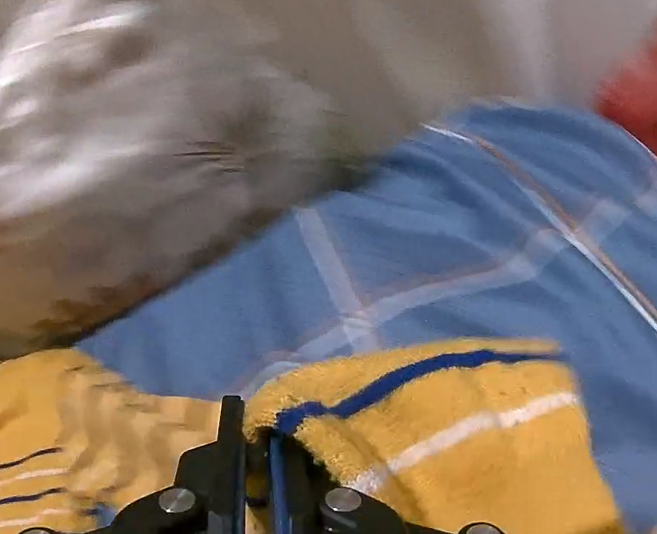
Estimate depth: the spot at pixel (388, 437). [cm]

12.8

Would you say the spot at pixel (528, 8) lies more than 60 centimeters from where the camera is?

No.

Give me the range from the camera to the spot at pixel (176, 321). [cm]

34.0

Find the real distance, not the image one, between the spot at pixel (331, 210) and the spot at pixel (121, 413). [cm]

21.9

